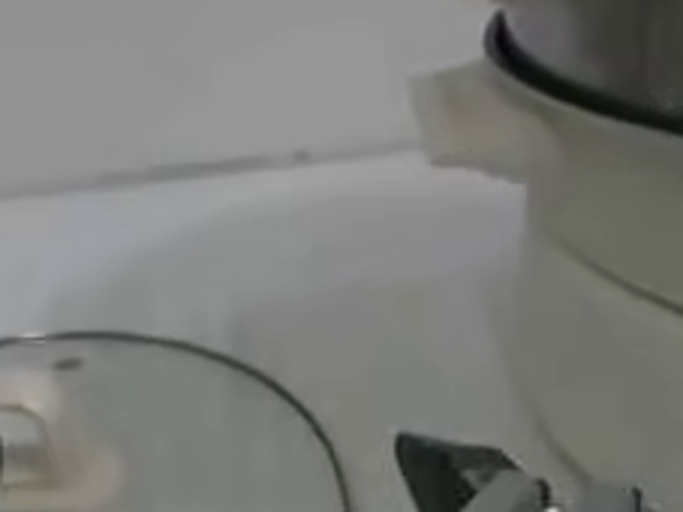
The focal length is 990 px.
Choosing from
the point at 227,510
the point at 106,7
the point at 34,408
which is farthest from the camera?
the point at 106,7

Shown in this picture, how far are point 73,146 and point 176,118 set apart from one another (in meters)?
0.074

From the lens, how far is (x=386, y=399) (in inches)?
17.08

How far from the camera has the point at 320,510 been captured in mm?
366

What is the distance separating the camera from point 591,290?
13.21 inches

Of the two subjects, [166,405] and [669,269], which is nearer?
[669,269]

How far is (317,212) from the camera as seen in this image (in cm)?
61.1

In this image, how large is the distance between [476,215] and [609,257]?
0.268m

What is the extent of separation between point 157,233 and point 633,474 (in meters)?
0.341

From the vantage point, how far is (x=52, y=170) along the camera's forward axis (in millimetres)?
668

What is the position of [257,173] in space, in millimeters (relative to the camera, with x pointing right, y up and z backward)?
(-59, 56, -673)

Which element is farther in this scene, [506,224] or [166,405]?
[506,224]

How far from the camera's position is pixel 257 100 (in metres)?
0.667

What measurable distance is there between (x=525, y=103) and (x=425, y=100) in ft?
0.157

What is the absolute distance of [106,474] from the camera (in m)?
0.348

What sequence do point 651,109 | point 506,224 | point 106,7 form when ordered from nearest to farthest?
1. point 651,109
2. point 506,224
3. point 106,7

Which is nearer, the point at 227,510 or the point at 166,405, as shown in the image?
the point at 227,510

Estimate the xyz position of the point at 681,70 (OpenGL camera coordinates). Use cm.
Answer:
(8.6, 4.8, -27.5)

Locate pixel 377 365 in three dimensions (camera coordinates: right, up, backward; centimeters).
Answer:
(1.4, -4.9, -45.6)

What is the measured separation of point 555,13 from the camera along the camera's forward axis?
12.26 inches

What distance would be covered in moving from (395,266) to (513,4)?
0.215 m

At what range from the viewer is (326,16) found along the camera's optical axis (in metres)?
0.649

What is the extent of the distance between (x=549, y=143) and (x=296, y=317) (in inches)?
8.16
